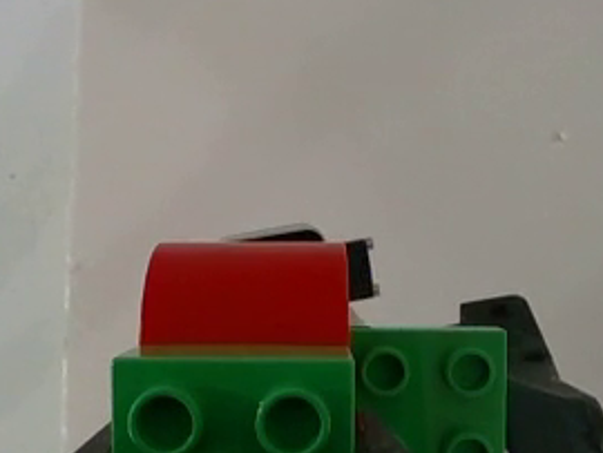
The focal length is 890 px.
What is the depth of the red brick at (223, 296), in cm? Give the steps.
Real size ≈ 3.1 cm
Edges: (144, 296), (349, 296)
Size in the image = 349 - 144 = 205 px
Depth = focal length · real size / size in the image = 890 · 3.1 / 205 = 13.5 cm
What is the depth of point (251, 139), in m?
0.710
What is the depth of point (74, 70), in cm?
72.0
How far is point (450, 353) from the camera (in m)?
0.169
